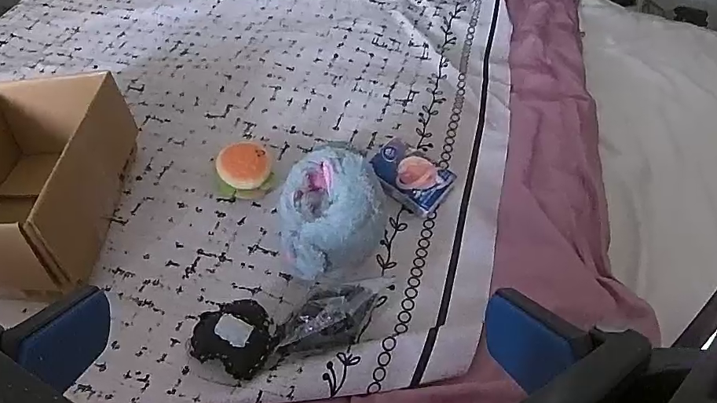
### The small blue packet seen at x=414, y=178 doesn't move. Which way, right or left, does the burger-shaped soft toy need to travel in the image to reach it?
right

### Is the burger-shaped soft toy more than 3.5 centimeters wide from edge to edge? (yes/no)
yes

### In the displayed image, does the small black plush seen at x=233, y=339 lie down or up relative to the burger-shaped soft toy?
down

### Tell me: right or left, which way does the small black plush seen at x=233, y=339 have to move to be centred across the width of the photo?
right

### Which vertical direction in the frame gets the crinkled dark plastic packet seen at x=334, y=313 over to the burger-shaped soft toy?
up

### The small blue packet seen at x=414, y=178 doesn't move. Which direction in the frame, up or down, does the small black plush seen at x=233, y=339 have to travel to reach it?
up

